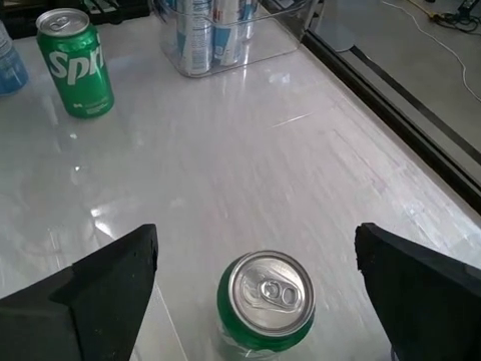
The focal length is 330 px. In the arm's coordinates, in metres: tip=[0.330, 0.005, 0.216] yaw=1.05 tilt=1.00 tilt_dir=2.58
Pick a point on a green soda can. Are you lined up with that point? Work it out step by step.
Green soda can: pixel (266, 289)
Going straight down, the gripper lands at: (235, 318)
Gap right in the image ≈ 0.019 m
Gap up in the image ≈ 0.018 m
Image right, in the arm's axes = (cos(yaw), sin(yaw)) = (cos(1.05), sin(1.05)) = (0.498, 0.867)
Image up, in the arm's axes = (-sin(yaw), cos(yaw)) = (-0.867, 0.498)
Move = gap right * image right + gap up * image up = 0.019 * (0.498, 0.867) + 0.018 * (-0.867, 0.498) = (-0.006, 0.025) m
New position = tip + move = (0.330, 0.005) + (-0.006, 0.025) = (0.324, 0.030) m
Distance to move = sqrt((-0.006)^2 + 0.025^2) = 0.026 m
Lined up (within 0.02 m)? 0.026 >= 0.02, so no
